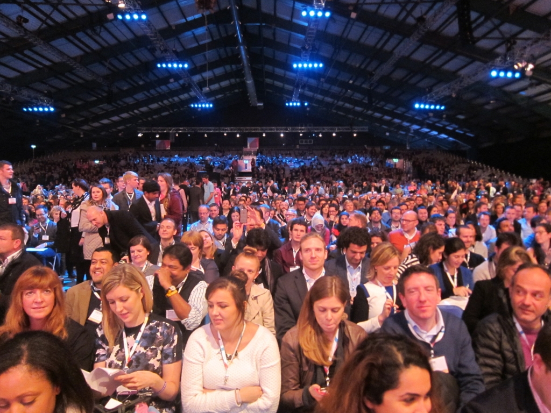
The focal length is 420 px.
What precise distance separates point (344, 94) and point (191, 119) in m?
13.6

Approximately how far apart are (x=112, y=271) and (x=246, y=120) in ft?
98.6

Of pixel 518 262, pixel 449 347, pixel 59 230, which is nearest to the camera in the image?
pixel 449 347

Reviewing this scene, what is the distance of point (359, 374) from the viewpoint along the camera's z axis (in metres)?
1.30

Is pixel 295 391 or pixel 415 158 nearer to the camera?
pixel 295 391

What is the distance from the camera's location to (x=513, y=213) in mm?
6113

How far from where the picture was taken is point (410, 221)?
507 cm

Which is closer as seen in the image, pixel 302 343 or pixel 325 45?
pixel 302 343

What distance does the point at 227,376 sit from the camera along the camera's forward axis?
2146 millimetres

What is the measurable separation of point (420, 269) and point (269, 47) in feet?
56.2

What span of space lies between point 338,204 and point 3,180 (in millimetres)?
5706

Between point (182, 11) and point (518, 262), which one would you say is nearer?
point (518, 262)

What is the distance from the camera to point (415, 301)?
2168mm

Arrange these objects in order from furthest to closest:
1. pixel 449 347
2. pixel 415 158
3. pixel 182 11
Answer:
pixel 415 158 → pixel 182 11 → pixel 449 347

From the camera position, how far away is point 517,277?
2.25m

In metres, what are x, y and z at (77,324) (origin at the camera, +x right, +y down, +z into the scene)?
(-1.15, 0.68, 2.44)

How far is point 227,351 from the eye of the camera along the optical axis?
2.21m

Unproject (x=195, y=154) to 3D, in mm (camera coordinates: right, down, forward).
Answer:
(-5706, -3683, 29922)

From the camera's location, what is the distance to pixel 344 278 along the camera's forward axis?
3557 millimetres

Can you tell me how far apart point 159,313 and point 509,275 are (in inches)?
93.8

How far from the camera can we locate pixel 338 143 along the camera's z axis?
3152 centimetres

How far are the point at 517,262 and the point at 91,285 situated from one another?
2888 millimetres

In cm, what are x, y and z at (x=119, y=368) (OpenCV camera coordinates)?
(-83, 86, 224)
